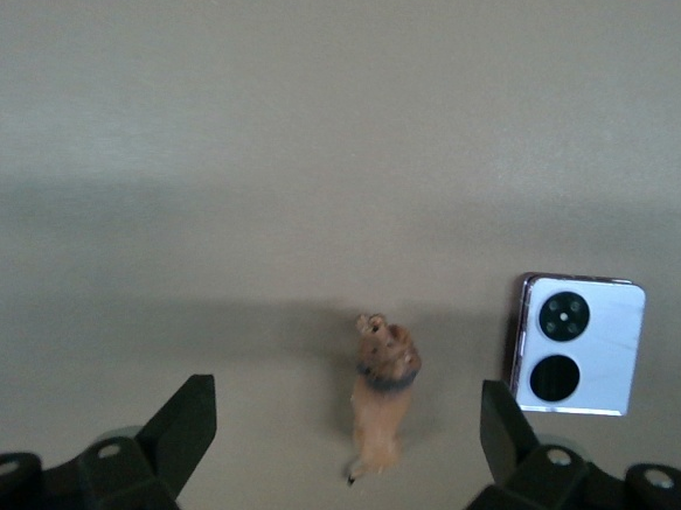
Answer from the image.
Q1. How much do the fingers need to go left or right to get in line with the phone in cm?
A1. 13.1 centimeters right, roughly.

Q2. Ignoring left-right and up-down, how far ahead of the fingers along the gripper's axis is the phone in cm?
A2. Around 10.5 centimeters to go.

